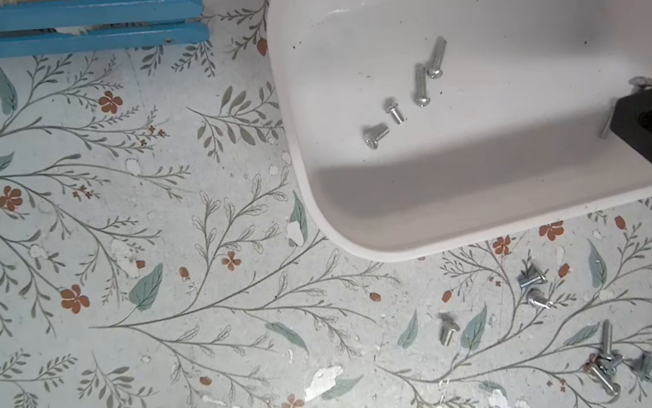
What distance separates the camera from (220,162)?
275 millimetres

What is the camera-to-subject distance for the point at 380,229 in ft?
0.92

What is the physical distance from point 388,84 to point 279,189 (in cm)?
9.8

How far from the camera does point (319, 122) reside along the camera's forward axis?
277mm

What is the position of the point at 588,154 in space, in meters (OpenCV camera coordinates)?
(0.175, -0.031, 0.292)

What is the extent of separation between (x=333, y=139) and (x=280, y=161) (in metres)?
0.04

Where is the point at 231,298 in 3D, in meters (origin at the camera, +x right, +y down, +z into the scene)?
(-0.066, 0.061, 0.277)

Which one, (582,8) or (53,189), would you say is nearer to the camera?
(53,189)

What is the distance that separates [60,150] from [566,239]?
34.8 cm

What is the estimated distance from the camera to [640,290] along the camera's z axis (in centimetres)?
30.1

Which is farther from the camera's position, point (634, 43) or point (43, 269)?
point (634, 43)

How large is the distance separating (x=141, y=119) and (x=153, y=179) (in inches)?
1.51

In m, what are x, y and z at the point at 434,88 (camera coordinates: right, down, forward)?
(0.070, -0.071, 0.280)

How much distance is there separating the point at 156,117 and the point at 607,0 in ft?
1.00

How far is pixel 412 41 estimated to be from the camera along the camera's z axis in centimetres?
27.8

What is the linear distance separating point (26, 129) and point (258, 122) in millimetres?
154

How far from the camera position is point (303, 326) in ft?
0.92

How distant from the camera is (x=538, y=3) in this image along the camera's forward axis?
11.12 inches

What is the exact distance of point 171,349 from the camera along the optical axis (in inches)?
10.76

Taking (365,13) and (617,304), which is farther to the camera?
(617,304)

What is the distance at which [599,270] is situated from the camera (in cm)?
29.8
